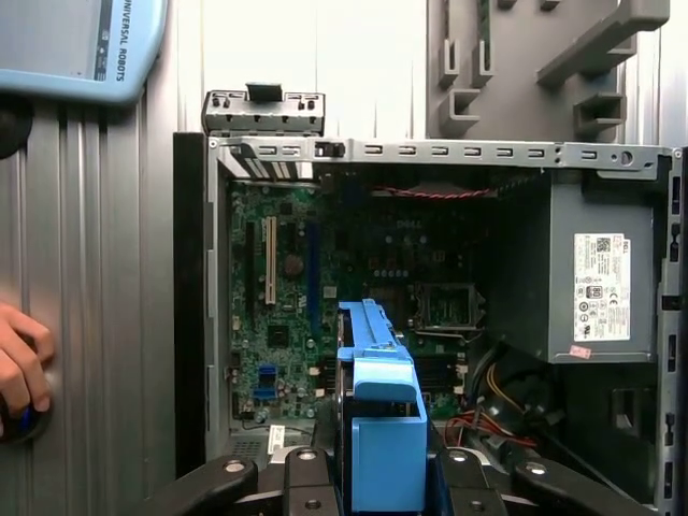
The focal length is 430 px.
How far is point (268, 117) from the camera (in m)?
0.31
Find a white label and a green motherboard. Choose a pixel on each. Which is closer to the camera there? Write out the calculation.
White label: at (603, 253), depth ≈ 30.3 cm
Green motherboard: at (312, 249), depth ≈ 42.8 cm
Comparison: 30.3 < 42.8
Closer to the camera: white label
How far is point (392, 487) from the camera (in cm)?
11.3
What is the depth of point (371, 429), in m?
0.11
